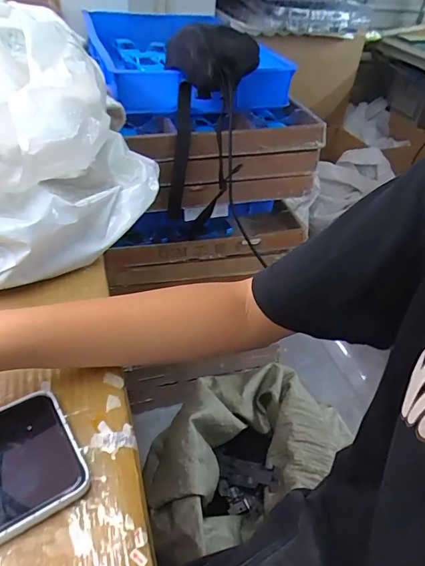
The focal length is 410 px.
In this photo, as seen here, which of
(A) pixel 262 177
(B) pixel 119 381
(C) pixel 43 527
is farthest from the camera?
(A) pixel 262 177

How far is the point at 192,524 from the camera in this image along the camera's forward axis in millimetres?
626

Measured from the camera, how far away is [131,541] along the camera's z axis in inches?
9.20

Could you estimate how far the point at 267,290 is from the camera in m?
0.325

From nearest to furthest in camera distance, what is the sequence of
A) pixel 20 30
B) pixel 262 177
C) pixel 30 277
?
pixel 30 277 → pixel 20 30 → pixel 262 177

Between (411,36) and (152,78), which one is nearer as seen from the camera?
(152,78)

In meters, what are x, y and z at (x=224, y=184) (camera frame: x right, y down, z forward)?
(0.022, -0.182, 0.767)

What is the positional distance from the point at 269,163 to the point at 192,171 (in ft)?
0.503

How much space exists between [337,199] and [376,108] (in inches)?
28.45

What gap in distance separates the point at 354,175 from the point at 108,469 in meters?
1.729

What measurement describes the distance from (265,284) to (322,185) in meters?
1.490

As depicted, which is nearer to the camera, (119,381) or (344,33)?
(119,381)

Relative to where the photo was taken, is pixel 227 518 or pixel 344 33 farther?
pixel 344 33

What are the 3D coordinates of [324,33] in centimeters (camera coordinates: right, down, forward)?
(42.9, -95.8, 158.8)

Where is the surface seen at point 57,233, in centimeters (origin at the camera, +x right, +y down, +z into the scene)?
(-13.2, -4.2, 35.2)

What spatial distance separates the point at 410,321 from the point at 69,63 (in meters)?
0.376

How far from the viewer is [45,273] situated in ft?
1.201

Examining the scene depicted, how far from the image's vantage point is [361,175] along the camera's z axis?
5.771 feet

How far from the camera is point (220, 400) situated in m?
0.814

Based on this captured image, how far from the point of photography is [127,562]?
0.741 feet

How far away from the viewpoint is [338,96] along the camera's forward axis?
185.9 cm

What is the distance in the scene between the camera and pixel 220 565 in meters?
0.389

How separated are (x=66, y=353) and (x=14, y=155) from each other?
0.527 feet
